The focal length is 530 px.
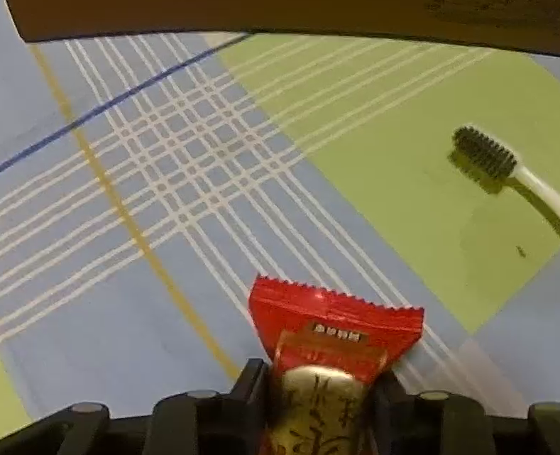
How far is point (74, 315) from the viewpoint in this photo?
7.13 inches

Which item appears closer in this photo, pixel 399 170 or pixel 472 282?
pixel 472 282

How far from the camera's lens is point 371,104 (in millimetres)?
232

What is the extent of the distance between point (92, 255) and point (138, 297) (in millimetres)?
26

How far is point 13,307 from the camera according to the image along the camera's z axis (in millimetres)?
181

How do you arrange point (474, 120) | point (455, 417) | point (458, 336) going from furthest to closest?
1. point (474, 120)
2. point (458, 336)
3. point (455, 417)

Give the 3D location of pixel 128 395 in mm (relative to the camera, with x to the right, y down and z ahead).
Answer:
(-52, 56, 167)

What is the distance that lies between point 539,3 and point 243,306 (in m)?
0.204

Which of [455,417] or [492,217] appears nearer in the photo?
[455,417]

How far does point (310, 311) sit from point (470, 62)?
0.175 meters

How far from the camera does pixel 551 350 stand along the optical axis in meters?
0.175

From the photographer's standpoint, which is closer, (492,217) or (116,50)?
(492,217)

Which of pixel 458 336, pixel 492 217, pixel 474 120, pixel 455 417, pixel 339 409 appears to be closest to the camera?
pixel 455 417

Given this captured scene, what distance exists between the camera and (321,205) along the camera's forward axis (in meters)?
0.205

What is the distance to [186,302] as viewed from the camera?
18.5 cm

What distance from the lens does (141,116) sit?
0.226 m

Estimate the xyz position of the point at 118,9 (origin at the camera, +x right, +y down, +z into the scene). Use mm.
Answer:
(-79, -105, 233)

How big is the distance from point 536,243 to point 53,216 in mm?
197

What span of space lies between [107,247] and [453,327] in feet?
0.434

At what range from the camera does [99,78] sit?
235mm

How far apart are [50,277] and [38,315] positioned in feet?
0.051

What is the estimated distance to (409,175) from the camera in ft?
0.700

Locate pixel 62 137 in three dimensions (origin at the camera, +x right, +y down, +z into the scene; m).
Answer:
(-0.097, -0.040, 0.219)
